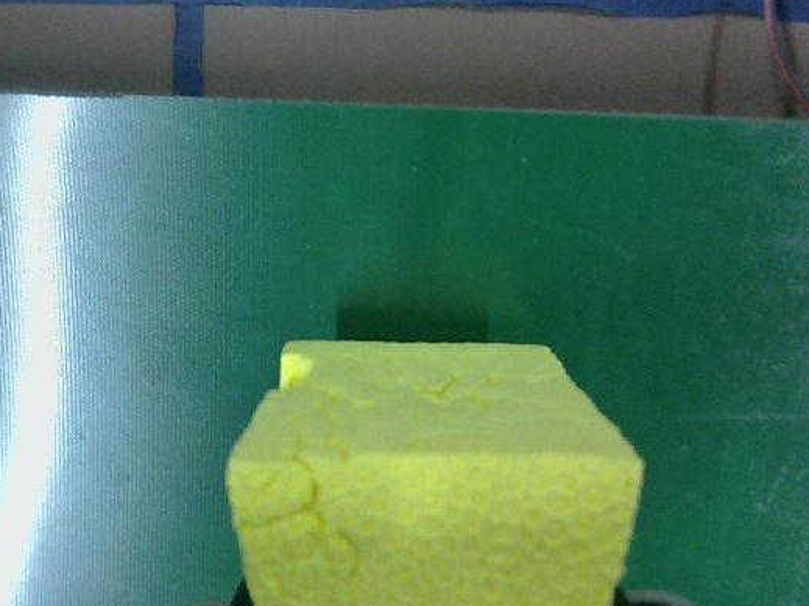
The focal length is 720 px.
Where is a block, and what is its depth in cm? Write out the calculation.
Location: (435, 510)
Opposite edges: (229, 503), (638, 503)
Size in pixels = 638 - 229 = 409 px
Actual size ≈ 6.2 cm
Distance from the camera = focal length * actual size / size in pixels = 720 * 6.2 / 409 = 10.9 cm
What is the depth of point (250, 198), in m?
0.176
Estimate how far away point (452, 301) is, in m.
0.178
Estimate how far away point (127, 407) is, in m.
0.188
